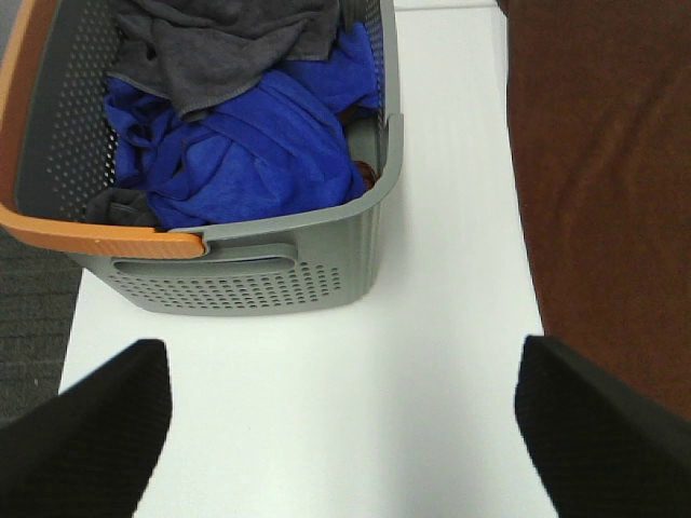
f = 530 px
| L/R offset from the fingertips to the orange handle @ 65,232 | 0.154 meters to the left |
| the orange handle @ 65,232 along-axis offset from the gripper tips | 0.185 meters |
